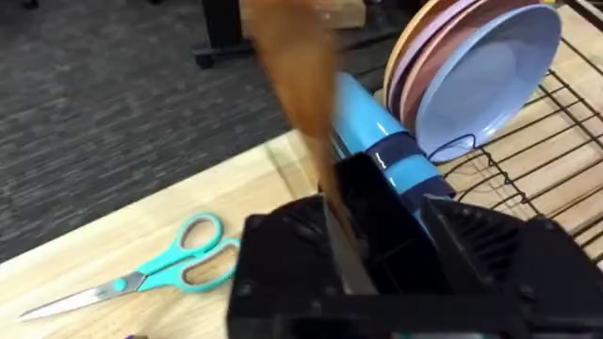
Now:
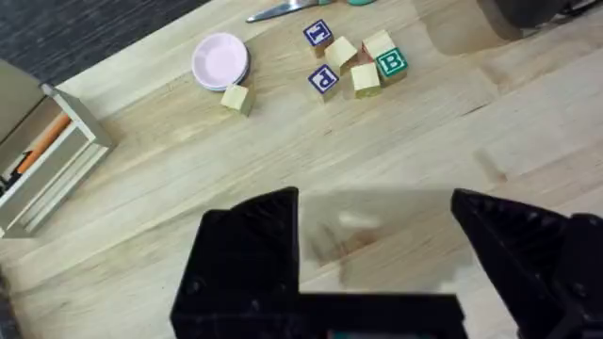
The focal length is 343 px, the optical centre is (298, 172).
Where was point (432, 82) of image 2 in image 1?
out of view
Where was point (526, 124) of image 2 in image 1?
out of view
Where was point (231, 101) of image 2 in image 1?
out of view
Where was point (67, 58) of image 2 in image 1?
out of view
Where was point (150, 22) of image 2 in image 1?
out of view
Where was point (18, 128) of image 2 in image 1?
out of view
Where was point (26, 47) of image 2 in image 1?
out of view
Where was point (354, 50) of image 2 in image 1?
out of view
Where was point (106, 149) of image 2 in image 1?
out of view
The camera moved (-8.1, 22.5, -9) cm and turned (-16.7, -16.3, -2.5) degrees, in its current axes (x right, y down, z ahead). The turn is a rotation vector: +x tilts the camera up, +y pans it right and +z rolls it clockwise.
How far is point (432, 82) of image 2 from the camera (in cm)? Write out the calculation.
In image 1: out of view, so can't triangulate
Depth ≈ 42.6 cm
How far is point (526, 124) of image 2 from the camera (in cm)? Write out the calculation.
In image 1: out of view, so can't triangulate
Depth ≈ 39.7 cm
